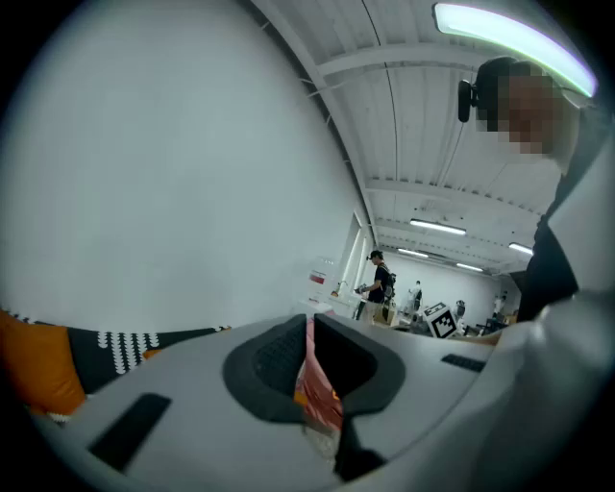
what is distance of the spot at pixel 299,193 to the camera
It's 121.2 cm away.

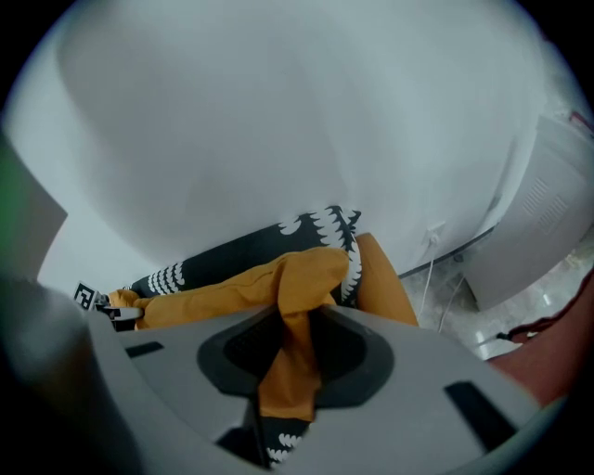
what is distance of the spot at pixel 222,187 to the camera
It's 23.5 cm away.

